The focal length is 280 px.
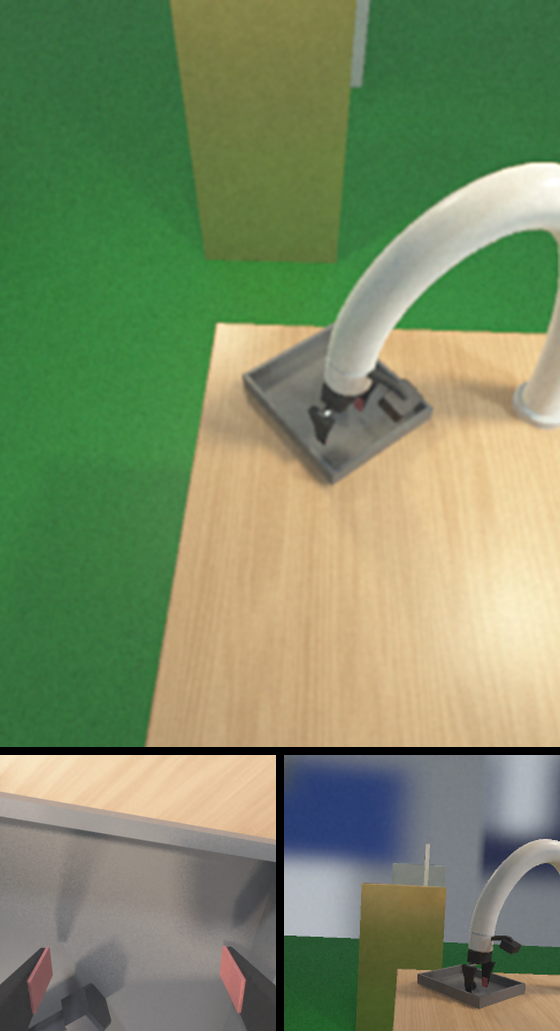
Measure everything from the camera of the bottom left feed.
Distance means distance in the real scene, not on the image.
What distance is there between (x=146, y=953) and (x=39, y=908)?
6.3 centimetres

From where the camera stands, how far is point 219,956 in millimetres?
164

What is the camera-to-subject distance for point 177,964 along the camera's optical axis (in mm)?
164

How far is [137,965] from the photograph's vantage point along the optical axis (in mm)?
163

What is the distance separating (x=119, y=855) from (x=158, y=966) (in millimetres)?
68

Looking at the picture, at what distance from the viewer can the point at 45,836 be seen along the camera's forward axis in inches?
5.34

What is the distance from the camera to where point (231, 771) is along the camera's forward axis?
133 mm

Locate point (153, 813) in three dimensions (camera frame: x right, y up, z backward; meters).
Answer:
(0.008, 0.039, -0.138)

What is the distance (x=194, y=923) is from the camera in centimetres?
15.6

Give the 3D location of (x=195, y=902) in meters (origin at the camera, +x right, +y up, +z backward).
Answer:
(0.031, -0.005, -0.152)

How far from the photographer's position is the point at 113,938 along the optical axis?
0.156 meters

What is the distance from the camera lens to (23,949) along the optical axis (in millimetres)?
156

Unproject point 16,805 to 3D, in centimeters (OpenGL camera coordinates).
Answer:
(-4.6, 3.3, -10.5)

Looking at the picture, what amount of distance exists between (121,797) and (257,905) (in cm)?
9.2

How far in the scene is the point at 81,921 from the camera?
0.498ft
